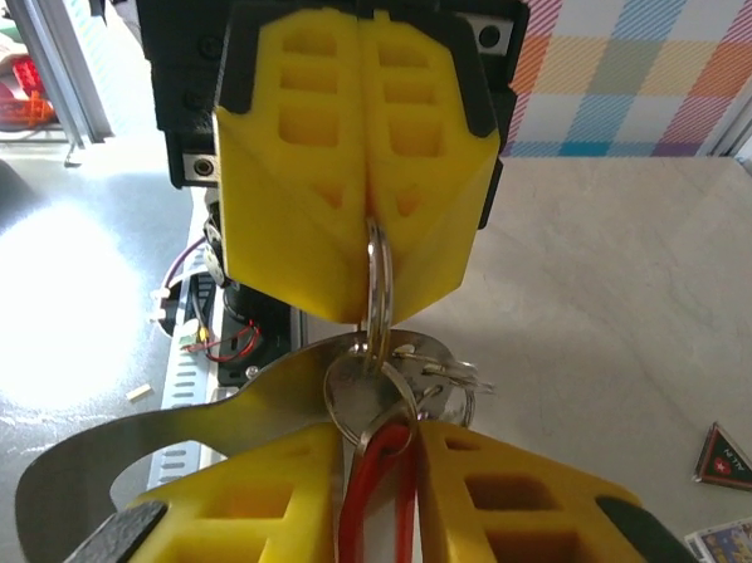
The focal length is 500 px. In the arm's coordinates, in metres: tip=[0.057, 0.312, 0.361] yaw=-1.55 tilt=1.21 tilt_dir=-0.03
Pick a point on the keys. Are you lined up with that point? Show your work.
Keys: at (367, 400)
Going straight down, the gripper lands at: (379, 449)
Gap right in the image ≈ -0.003 m
Gap up in the image ≈ 0.006 m
Image right, in the arm's axes = (cos(yaw), sin(yaw)) = (cos(-1.55), sin(-1.55)) = (0.021, -1.000)
Image up, in the arm's axes = (-sin(yaw), cos(yaw)) = (1.000, 0.021)
Move = gap right × image right + gap up × image up = -0.003 × (0.021, -1.000) + 0.006 × (1.000, 0.021) = (0.006, 0.003) m
Target = tip + move = (0.057, 0.312) + (0.006, 0.003) = (0.063, 0.315) m
Length of the move = √(0.006² + 0.003²) = 0.007 m
Lined up (within 0.02 m)? 0.007 < 0.02, so yes
